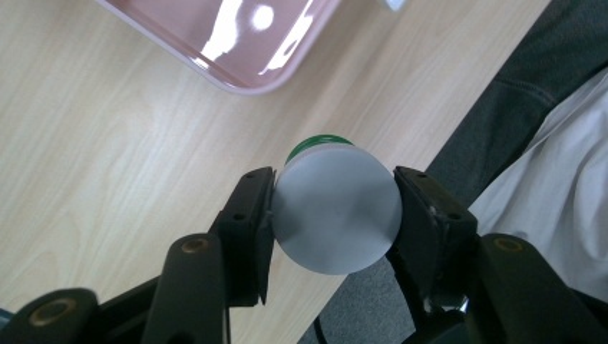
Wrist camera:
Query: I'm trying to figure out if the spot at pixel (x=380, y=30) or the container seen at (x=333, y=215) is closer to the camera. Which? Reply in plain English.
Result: Looks like the container seen at (x=333, y=215).
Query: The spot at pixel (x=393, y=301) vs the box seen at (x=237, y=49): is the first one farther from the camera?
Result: Yes
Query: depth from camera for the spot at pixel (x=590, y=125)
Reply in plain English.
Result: 0.322 m, roughly.
